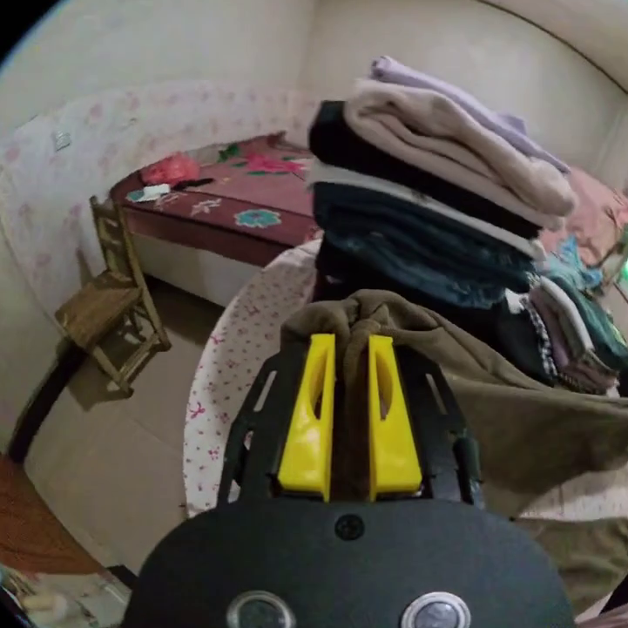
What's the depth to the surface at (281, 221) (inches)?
Maybe 45.3 in.
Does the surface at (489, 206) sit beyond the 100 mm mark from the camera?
Yes.
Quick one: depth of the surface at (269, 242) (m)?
1.077 m from the camera.
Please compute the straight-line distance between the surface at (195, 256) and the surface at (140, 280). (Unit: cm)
Around 34.7 cm.
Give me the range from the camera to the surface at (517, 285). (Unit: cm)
The camera is 34.7 cm from the surface at (517, 285).
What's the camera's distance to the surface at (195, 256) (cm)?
Looks like 136.2 cm.
